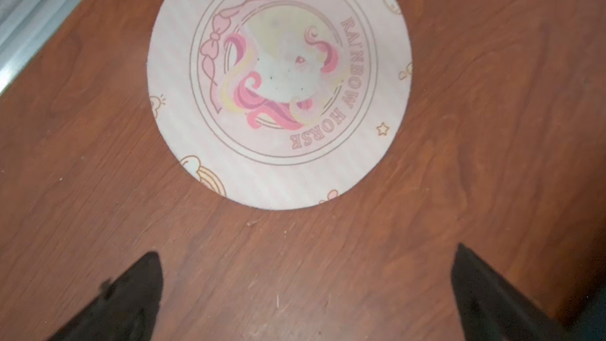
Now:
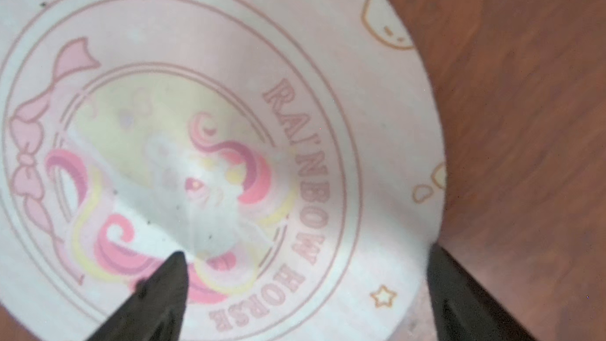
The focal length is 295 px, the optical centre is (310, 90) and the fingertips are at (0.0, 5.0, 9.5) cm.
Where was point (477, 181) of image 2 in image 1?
[423, 75]
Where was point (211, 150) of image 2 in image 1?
[313, 44]
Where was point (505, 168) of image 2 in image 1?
[433, 70]
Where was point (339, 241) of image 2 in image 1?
[364, 96]
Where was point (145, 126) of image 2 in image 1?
[284, 28]
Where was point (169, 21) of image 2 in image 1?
out of view
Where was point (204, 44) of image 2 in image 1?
out of view
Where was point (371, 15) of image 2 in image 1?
[387, 0]
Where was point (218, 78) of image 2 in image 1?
[323, 12]
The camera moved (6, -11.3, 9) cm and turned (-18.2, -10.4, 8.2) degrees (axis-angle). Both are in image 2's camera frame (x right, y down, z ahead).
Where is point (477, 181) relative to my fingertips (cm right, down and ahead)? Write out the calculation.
Match in image 1: (423, 75)
Lens distortion: small
With the camera's turn undone = (423, 75) rotated by (18.2, 10.4, -8.2) degrees = (492, -55)
Disparity in y = -55 − 181 = -236 px
Pixels from centre = -55 − 90 = -145 px
Depth = (focal length × move down − pixels from centre × move ahead) ÷ disparity = (295 × (-11.3) − (-145) × 9) ÷ (-236) = (-3333.5 − (-1305)) ÷ (-236) = -2028.5 ÷ (-236) = 8.6 cm
Right of the camera ≈ 4.9 cm
Down from the camera ≈ 2.5 cm
Offset = (right, down, depth) − fingertips = (4.9, 2.5, 8.6) − (0.0, 5.0, 9.5) = (4.9, -2.5, -0.9) cm
Would closing now pinch that exact spot? no
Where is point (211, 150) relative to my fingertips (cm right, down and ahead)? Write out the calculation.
Match in image 1: (313, 44)
Lens distortion: small
With the camera's turn undone = (313, 44) rotated by (18.2, 10.4, -8.2) degrees = (356, -67)
Disparity in y = -67 − 150 = -217 px
Pixels from centre = -67 − 90 = -157 px
Depth = (focal length × move down − pixels from centre × move ahead) ÷ disparity = (295 × (-11.3) − (-157) × 9) ÷ (-217) = (-3333.5 − (-1413)) ÷ (-217) = -1920.5 ÷ (-217) = 8.9 cm
Right of the camera = (x − centre x) × depth ÷ focal length = (211 − 310) × 8.9 ÷ 295 = -3.0 cm
Down from the camera = (y − centre y) × depth ÷ focal length = (150 − 90) × 8.9 ÷ 295 = 1.8 cm
Offset = (right, down, depth) − fingertips = (-3.0, 1.8, 8.9) − (0.0, 5.0, 9.5) = (-3.0, -3.2, -0.6) cm
Would closing now pinch that exact spot? no
